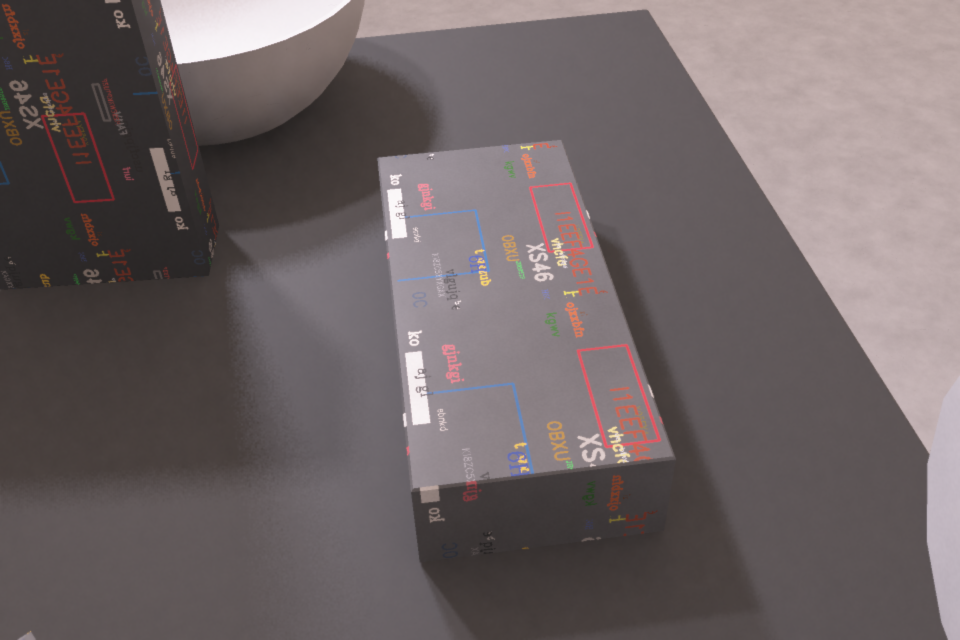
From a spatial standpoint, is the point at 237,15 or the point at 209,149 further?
the point at 237,15

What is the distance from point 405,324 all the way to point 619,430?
0.091m

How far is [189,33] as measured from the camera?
592mm

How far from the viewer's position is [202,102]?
18.34 inches

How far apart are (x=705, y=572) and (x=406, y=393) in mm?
117

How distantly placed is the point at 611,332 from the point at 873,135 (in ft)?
6.306

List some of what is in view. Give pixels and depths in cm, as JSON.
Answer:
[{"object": "box", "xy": [514, 358], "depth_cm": 35.0}]

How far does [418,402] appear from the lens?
1.102 ft

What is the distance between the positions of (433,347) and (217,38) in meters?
0.330

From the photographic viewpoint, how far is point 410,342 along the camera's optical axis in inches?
14.08

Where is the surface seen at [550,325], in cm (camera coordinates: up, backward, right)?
(-0.2, -36.2, 2.6)

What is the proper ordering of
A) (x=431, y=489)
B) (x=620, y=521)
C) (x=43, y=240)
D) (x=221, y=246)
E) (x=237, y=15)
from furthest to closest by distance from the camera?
(x=237, y=15) > (x=221, y=246) > (x=43, y=240) > (x=620, y=521) > (x=431, y=489)

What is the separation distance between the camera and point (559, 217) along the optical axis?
41.0cm

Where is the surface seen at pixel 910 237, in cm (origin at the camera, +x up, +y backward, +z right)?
(15.2, -182.0, 79.3)

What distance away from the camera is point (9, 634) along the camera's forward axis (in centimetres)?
32.1

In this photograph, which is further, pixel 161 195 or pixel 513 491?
pixel 161 195

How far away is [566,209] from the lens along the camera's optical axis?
0.414 metres

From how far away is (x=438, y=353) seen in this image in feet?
1.158
